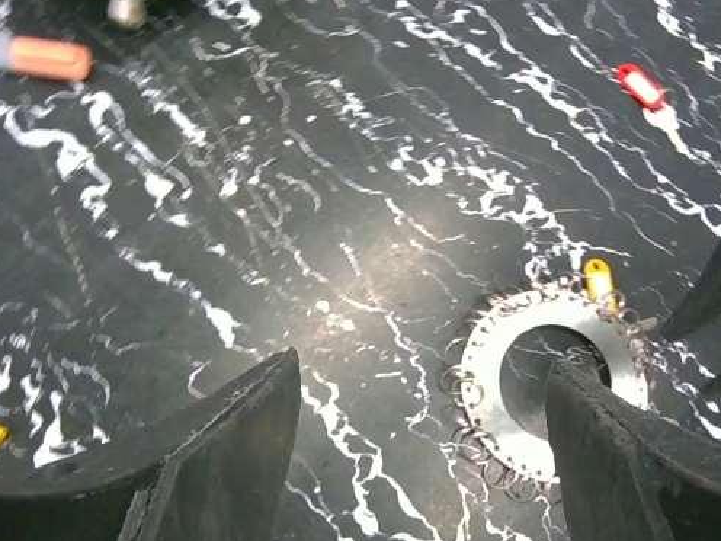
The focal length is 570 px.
<question>Suppose I mirror this picture across its horizontal axis. Would the yellow key at pixel x=595, y=277 then appear on the right or left?</question>
<answer>right</answer>
<question>Does dragging the yellow key at pixel x=595, y=277 rightward take it away from the middle of the image?</question>
<answer>yes</answer>
<question>Suppose the photo fades out column by column, beginning on the right. Is the red key at pixel x=641, y=85 gone before the middle of the picture?</question>
<answer>yes</answer>
